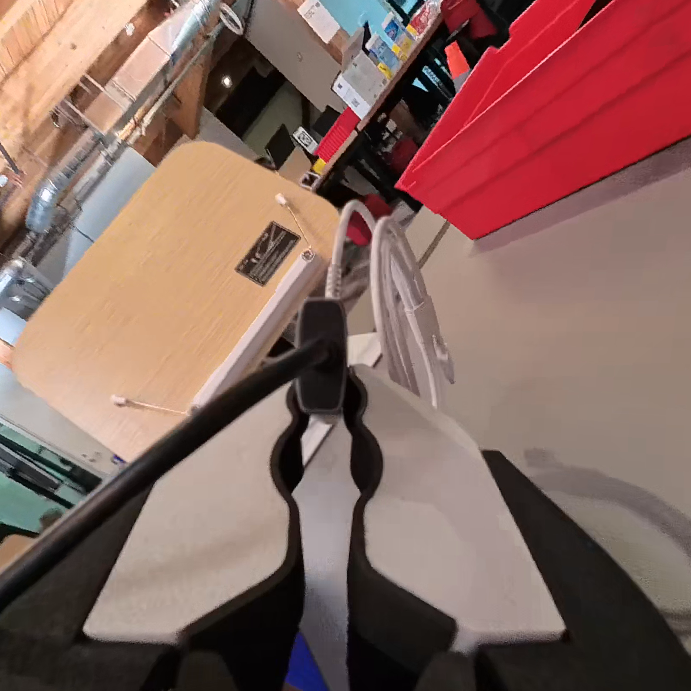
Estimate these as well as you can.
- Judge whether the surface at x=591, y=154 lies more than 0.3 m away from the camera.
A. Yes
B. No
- A.
